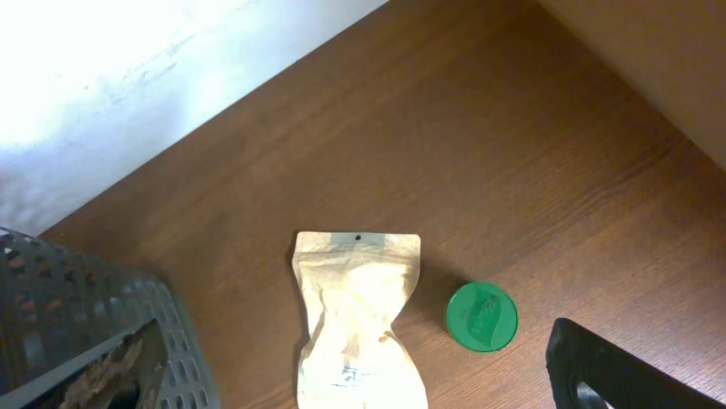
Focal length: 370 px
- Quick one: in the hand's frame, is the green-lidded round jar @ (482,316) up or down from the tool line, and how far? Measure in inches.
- down by 7 inches
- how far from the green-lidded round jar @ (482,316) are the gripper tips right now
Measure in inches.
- 11 inches
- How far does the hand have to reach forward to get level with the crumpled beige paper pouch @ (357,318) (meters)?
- 0.25 meters
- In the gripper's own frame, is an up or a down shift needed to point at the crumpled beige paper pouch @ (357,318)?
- down
